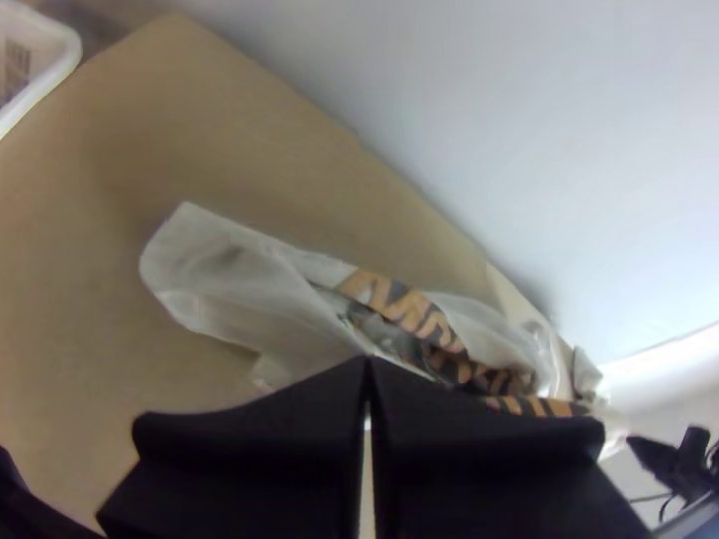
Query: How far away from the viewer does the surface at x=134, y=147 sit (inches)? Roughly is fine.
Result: Roughly 9 inches
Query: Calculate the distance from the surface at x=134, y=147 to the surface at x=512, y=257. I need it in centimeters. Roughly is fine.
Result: Roughly 73 centimeters
